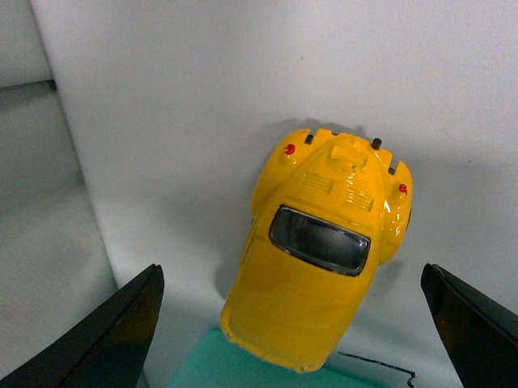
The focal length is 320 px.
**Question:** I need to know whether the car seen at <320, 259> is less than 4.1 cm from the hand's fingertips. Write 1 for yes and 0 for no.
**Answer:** 1

